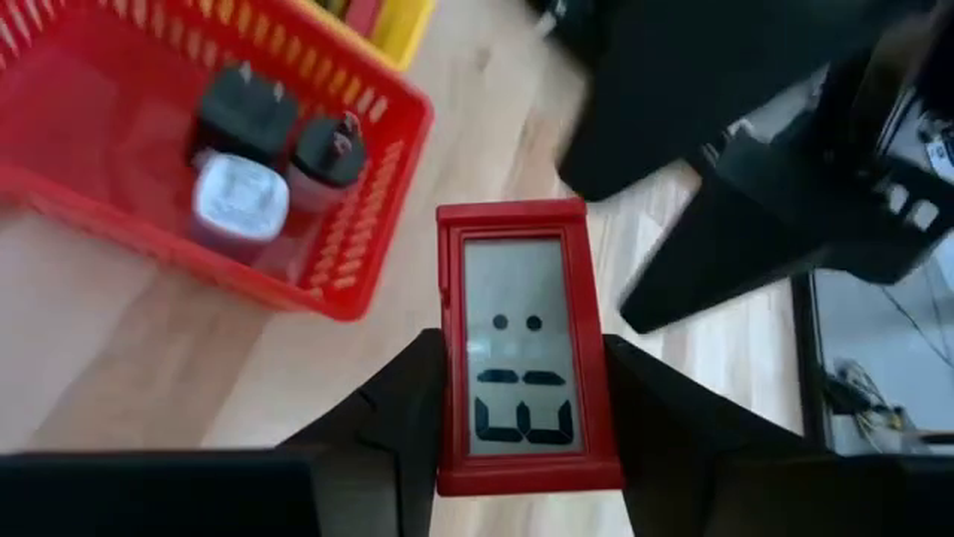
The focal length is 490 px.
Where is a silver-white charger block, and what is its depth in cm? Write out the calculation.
Location: (236, 202)
Opposite edges: (229, 245), (250, 160)
Size in the image = √((250 − 229)² + (245 − 160)²) = 88 px
Actual size ≈ 3.3 cm
Distance = focal length × actual size / size in the image = 490 × 3.3 / 88 = 18.4 cm
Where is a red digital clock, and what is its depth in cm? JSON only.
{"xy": [528, 346], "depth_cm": 9.4}
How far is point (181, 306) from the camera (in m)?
0.188
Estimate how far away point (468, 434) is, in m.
0.089
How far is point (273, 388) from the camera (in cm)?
19.9
